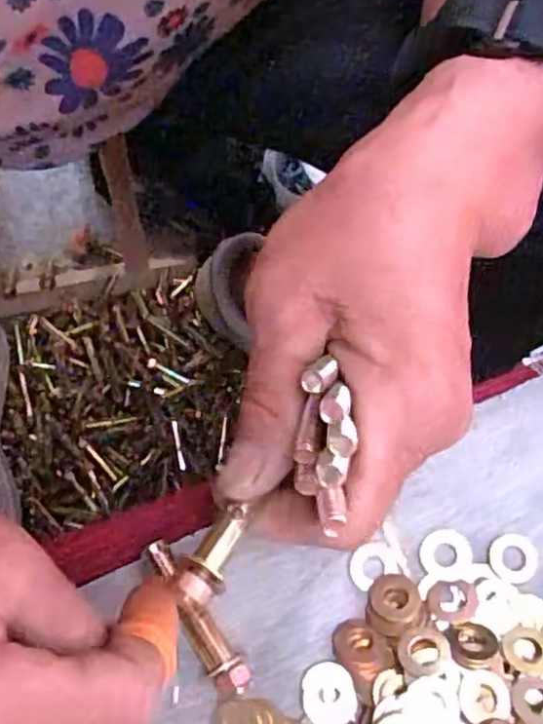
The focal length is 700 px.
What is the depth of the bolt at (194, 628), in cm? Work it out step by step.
Endpoints: (154, 542), (240, 695)
True size ≈ 5.9 cm
Size in the image = √((240 − 154)² + (695 − 542)²) = 176 px
Distance from the camera = focal length × true size ÷ size in the image = 700 × 5.9 ÷ 176 = 23.5 cm
